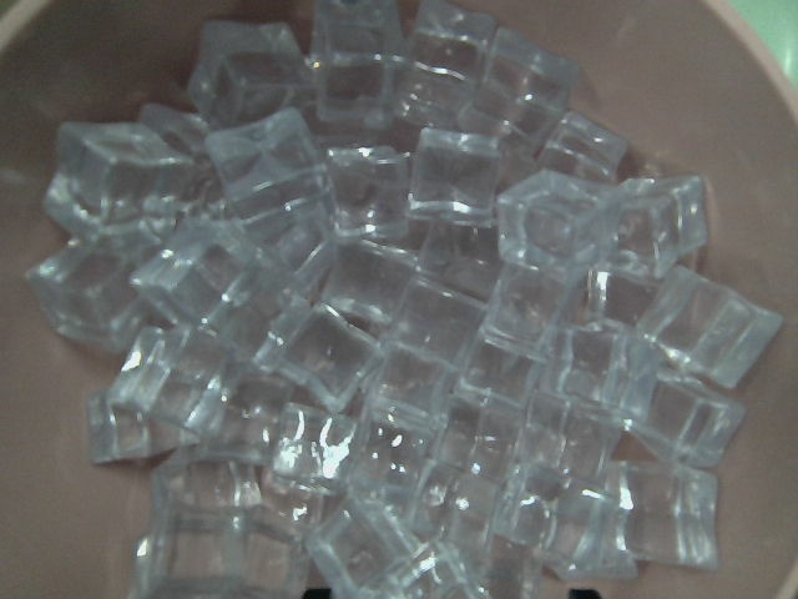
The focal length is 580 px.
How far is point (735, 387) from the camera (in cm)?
15.0
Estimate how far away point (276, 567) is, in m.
0.149
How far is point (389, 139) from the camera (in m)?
0.151
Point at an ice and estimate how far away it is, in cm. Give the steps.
Location: (455, 165)
Endpoints: (413, 170), (497, 182)
Span in the image = √((497 − 413)² + (182 − 170)²) = 85 px
Actual span ≈ 2.3 cm
Distance = focal length × actual span / span in the image = 580 × 2.3 / 85 = 15.7 cm
